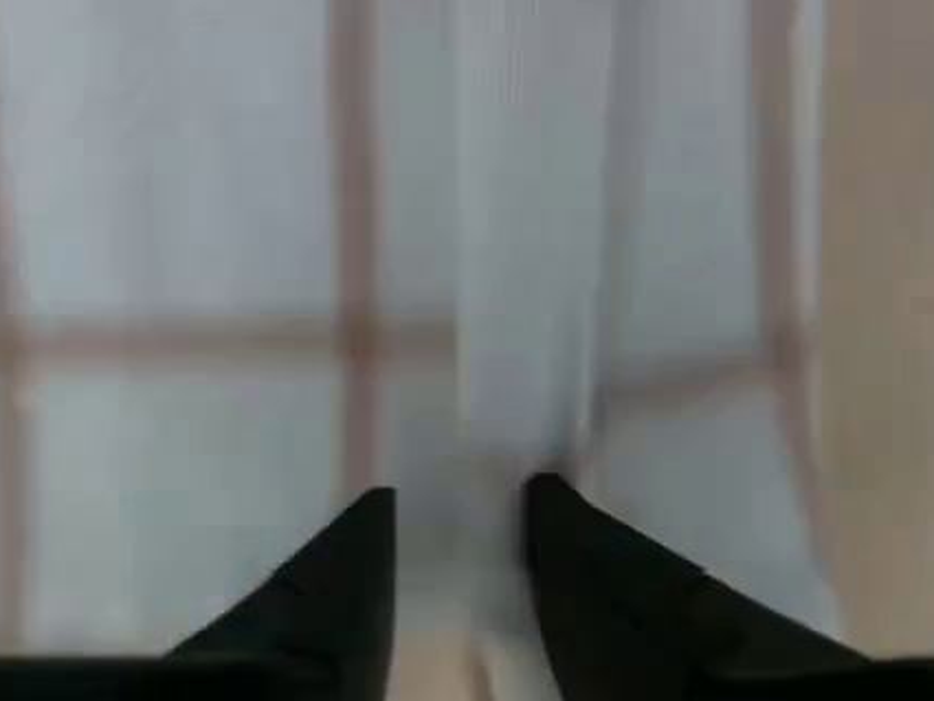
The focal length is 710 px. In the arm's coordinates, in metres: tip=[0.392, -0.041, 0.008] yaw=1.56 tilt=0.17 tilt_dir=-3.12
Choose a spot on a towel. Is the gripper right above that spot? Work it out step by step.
Towel: at (464, 473)
Where the gripper would land: (466, 498)
Offset right in the picture: about 0.000 m
Offset up in the picture: about 0.004 m
Picture right, in the arm's axes = (cos(yaw), sin(yaw)) = (cos(1.56), sin(1.56)) = (0.011, 1.000)
Picture up, in the arm's axes = (-sin(yaw), cos(yaw)) = (-1.000, 0.011)
Move = offset right * picture right + offset up * picture up = 0.000 * (0.011, 1.000) + 0.004 * (-1.000, 0.011) = (-0.004, 0.000) m
Target = tip + move = (0.392, -0.041) + (-0.004, 0.000) = (0.388, -0.041) m
Length of the move = sqrt((-0.004)^2 + 0.000^2) = 0.004 m
Lined up (within 0.02 m)? 0.004 < 0.02, so yes
